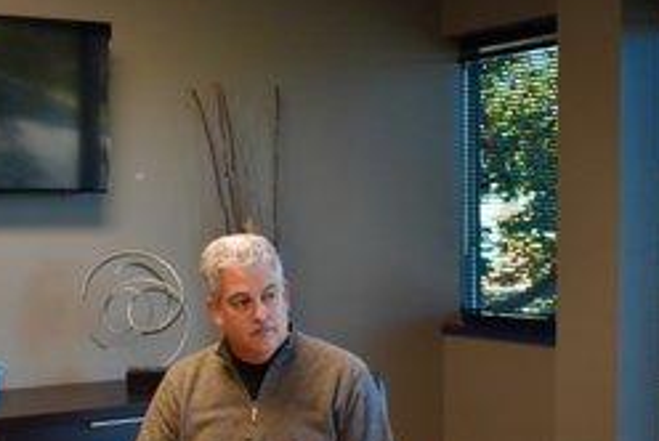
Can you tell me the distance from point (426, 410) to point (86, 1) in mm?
2068

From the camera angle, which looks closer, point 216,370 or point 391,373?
point 216,370

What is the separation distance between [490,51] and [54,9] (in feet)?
5.82

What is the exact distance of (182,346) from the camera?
4.33 m

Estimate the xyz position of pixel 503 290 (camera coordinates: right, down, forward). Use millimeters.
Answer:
(698, 285, 4895)

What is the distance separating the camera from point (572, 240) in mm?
4133

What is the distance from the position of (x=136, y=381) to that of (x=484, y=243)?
1.68 meters

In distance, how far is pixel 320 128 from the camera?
4711 millimetres

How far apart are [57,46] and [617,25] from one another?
1.81 m

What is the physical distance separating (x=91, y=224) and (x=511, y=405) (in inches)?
67.9

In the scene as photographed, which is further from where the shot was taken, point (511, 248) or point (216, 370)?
point (511, 248)

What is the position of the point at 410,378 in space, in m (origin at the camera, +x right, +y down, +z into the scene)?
(0.33, 0.64, 4.88)

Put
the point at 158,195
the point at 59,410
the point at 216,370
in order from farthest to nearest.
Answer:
1. the point at 158,195
2. the point at 59,410
3. the point at 216,370

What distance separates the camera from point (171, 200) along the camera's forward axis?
14.3ft

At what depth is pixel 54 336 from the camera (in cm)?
411

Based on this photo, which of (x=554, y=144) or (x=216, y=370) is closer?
(x=216, y=370)

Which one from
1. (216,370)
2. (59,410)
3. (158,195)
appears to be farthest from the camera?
(158,195)

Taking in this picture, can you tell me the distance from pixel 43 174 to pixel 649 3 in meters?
2.05

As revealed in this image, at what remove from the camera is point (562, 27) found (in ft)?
13.8

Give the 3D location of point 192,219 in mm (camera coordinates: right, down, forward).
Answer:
(-497, -3, 4416)

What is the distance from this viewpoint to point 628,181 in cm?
398

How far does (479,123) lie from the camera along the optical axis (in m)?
5.04

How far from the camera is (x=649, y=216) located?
4033 mm
